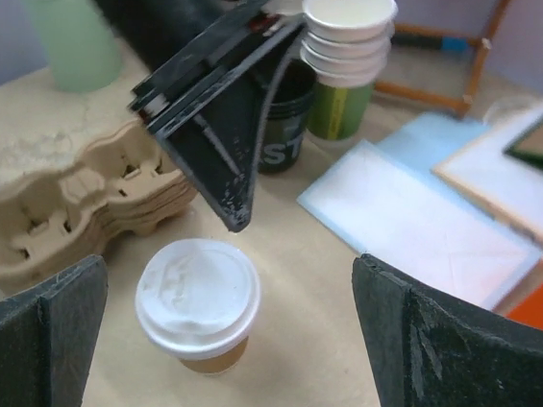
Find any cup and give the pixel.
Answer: (198, 293)
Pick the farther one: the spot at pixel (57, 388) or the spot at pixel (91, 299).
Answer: the spot at pixel (91, 299)
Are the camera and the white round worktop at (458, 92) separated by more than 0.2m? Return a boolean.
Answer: There isn't a white round worktop in this view.
